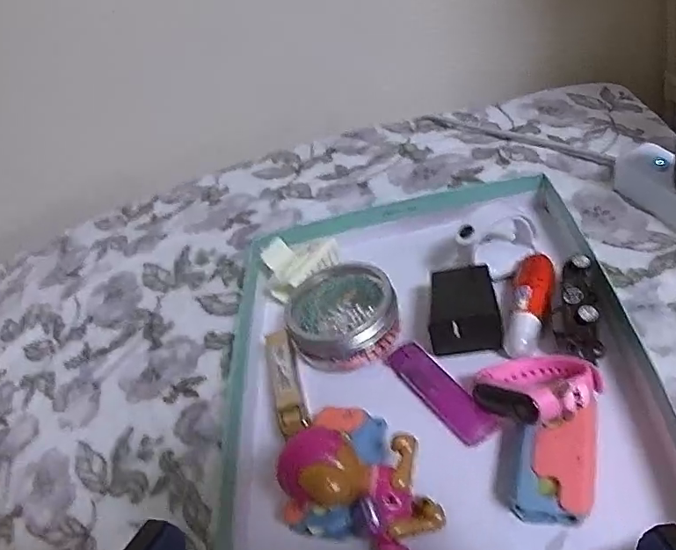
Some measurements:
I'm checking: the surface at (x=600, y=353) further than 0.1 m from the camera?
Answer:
yes
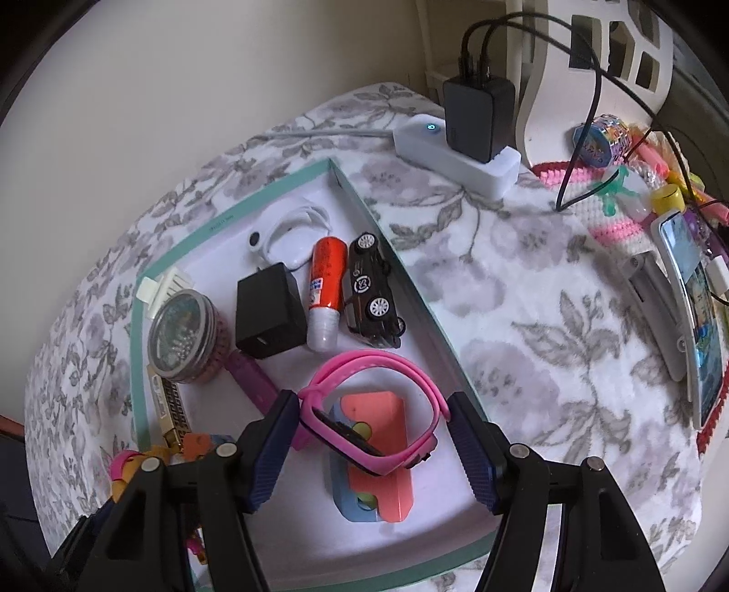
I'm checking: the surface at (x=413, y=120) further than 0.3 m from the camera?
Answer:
no
